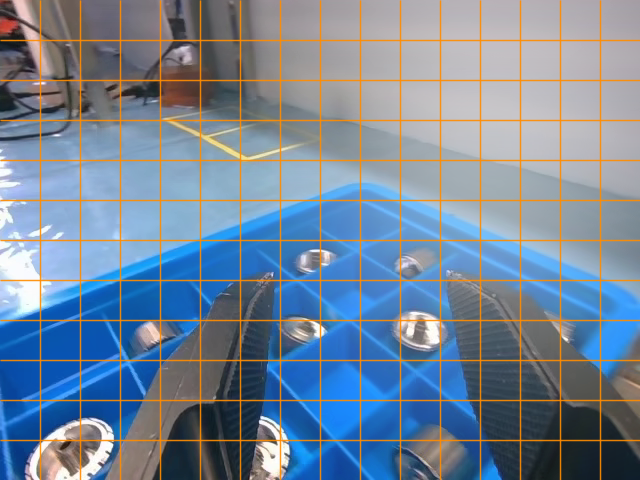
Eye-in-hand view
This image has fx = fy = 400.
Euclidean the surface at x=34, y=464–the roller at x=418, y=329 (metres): 0.210
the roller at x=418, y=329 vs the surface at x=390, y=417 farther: roller at x=418, y=329
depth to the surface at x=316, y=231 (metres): 0.329
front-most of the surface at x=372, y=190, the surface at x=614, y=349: surface at x=614, y=349
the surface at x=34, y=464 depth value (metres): 0.178
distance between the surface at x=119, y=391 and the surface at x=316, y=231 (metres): 0.182
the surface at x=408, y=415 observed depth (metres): 0.214
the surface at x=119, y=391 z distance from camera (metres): 0.210
